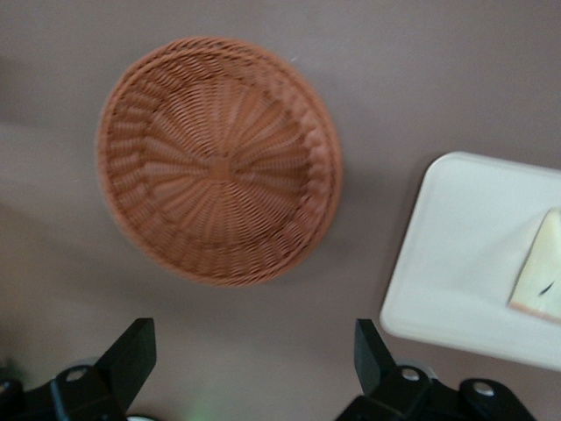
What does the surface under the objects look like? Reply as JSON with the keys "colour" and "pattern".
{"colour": "grey", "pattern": "plain"}
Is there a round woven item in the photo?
Yes, there is.
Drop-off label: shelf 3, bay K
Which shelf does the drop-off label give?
Shelf 3
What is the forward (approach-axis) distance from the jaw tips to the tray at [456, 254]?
0.284 m
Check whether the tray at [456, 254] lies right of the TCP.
yes
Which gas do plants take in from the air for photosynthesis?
Carbon dioxide
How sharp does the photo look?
The photo looks a little soft rather than crisp.
